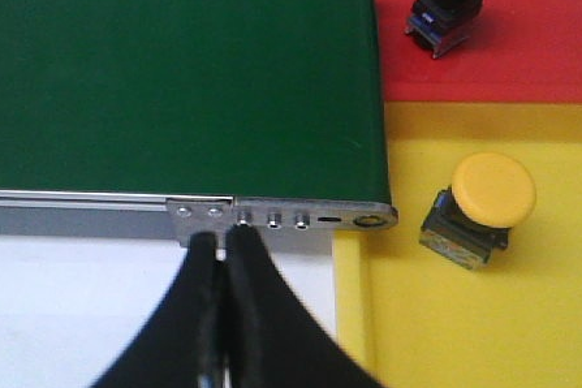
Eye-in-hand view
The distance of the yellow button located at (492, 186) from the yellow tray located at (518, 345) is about 9.8 cm.
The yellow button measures 3.7 cm across.
